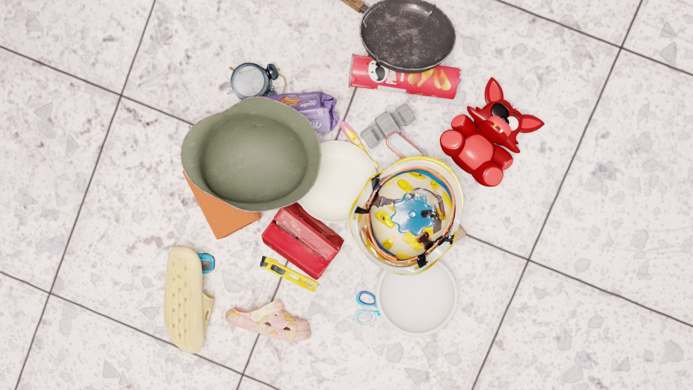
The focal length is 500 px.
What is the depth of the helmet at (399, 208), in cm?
102.5
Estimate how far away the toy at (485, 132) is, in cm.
104.7
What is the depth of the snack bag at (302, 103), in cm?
107.6
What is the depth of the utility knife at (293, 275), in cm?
113.7
